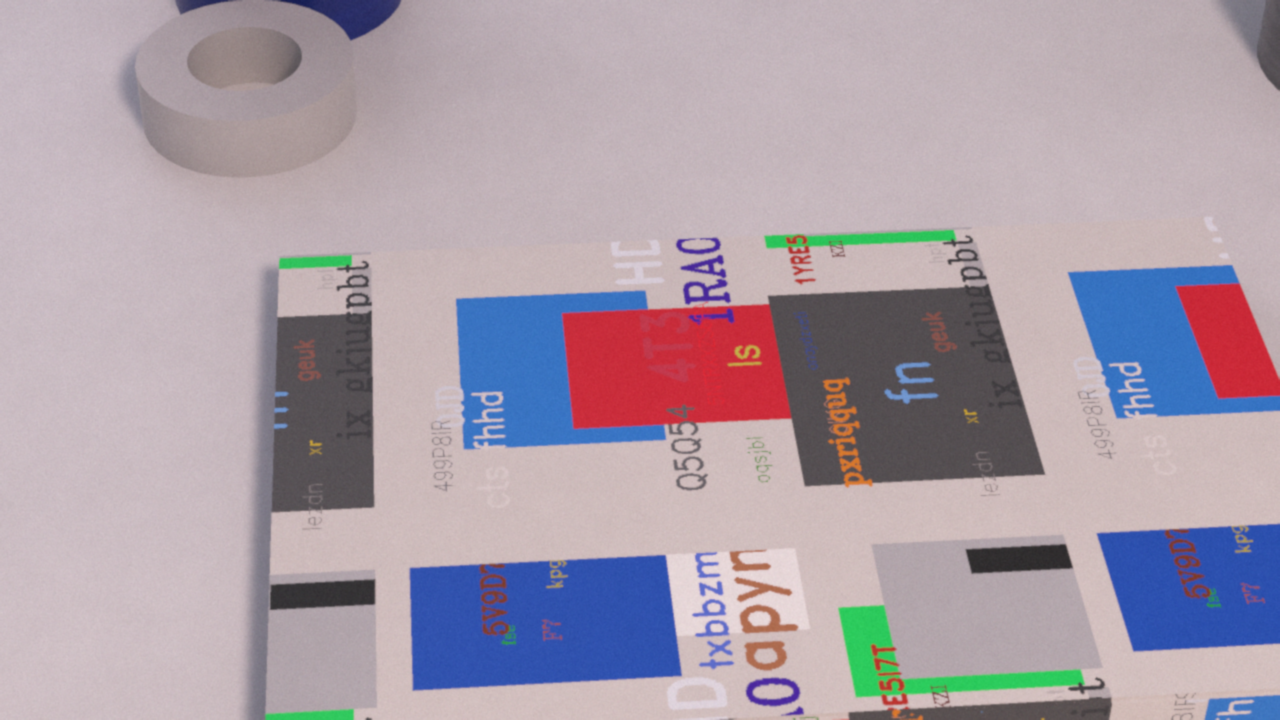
In terms of distance to the camera, between point x=1081, y=118 and point x=1018, y=562 the larger belongs to point x=1081, y=118.
Relative to the camera, point x=302, y=71 sits at a depth of 0.733 m.
Between point x=302, y=71 and point x=197, y=67, the distance is 0.035 m.
In the comparison between point x=197, y=67 and point x=863, y=672, the closer to the camera is point x=863, y=672.
Of point x=708, y=605 and point x=505, y=262, the one nearer the lens is point x=708, y=605.
The direct distance between point x=708, y=605 and point x=863, y=672 works out to 0.038 m.
